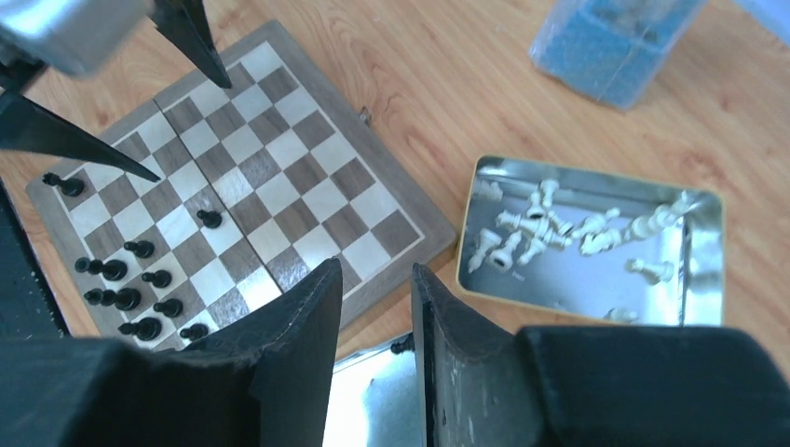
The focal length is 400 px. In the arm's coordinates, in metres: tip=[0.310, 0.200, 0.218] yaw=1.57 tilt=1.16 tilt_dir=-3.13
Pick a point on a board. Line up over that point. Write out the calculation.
Board: pixel (265, 153)
Spot straight below the gripper: (395, 307)
Offset right in the picture ≈ -0.116 m
Offset up in the picture ≈ 0.135 m
Picture right, in the arm's axes = (cos(yaw), sin(yaw)) = (cos(1.57), sin(1.57)) = (0.001, 1.000)
Picture up, in the arm's axes = (-sin(yaw), cos(yaw)) = (-1.000, 0.001)
Move = offset right × picture right + offset up × picture up = -0.116 × (0.001, 1.000) + 0.135 × (-1.000, 0.001) = (-0.135, -0.116) m
New position = tip + move = (0.310, 0.200) + (-0.135, -0.116) = (0.175, 0.084) m
Length of the move = √((-0.135)² + (-0.116)²) = 0.178 m
Lined up before moving (within 0.02 m)? 0.178 ≥ 0.02, so no
